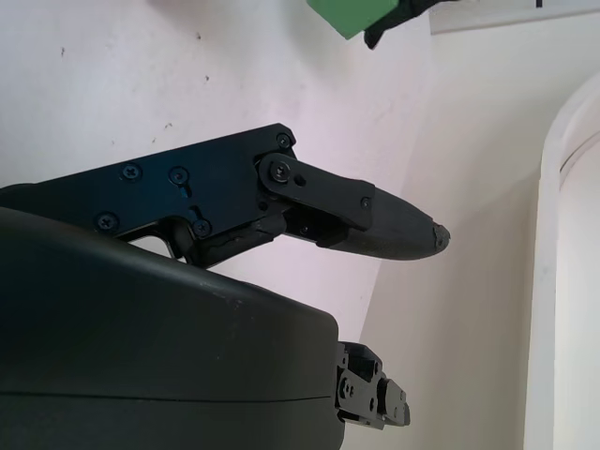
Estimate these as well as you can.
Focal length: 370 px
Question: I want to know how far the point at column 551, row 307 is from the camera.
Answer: Its depth is about 56.5 centimeters.

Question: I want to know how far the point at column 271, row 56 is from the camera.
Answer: Its depth is about 30.2 centimeters.

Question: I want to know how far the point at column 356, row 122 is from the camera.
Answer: Its depth is about 47.5 centimeters.

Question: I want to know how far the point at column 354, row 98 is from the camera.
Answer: Its depth is about 46.1 centimeters.

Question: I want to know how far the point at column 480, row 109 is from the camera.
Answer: Its depth is about 102.4 centimeters.

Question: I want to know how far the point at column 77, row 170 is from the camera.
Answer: Its depth is about 17.6 centimeters.

